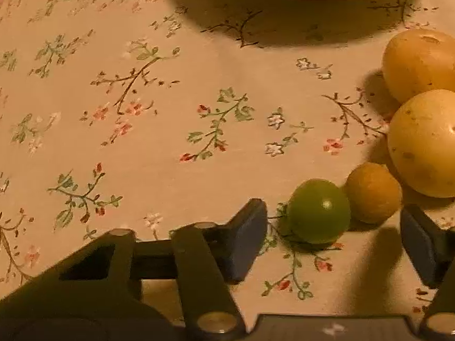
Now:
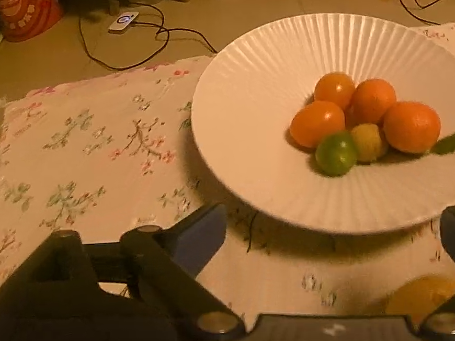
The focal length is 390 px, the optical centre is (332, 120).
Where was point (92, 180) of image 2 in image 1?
[82, 30]
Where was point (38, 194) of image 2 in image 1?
[26, 54]
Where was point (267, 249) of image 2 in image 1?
[260, 45]
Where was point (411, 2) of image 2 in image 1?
out of view
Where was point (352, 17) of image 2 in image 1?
out of view
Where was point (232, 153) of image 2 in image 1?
out of view
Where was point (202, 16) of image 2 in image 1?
out of view
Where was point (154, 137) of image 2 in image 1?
out of view
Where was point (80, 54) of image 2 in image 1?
hidden
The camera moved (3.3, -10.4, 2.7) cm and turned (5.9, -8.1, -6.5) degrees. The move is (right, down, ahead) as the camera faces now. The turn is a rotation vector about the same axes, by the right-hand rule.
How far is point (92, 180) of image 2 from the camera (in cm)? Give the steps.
Match in image 1: (82, 30)
Lens distortion: too large to triangulate
Estimated depth ~ 24.5 cm
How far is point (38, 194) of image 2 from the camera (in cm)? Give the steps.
Match in image 1: (26, 54)
Lens distortion: too large to triangulate
Estimated depth ~ 22.8 cm
